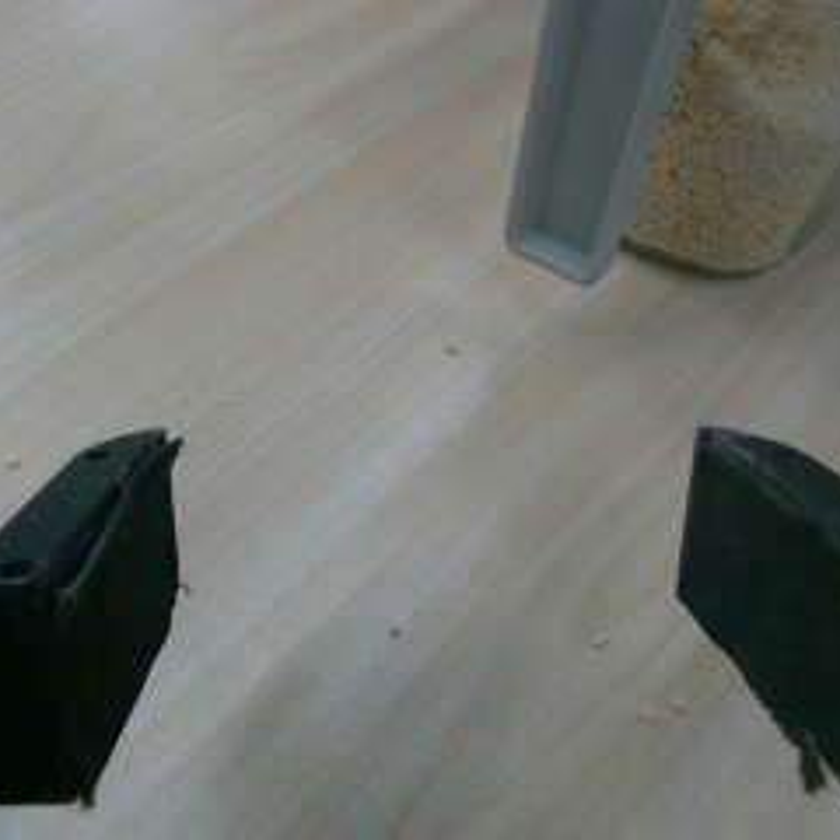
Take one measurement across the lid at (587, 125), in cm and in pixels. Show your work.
True size ≈ 2.1 cm
Opposite edges: (531, 108), (647, 145)
Size in pixels = sqrt((647 - 531)^2 + (145 - 108)^2) = 122 px
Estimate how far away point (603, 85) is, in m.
0.124
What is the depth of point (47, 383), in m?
0.168
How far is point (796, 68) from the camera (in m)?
0.137
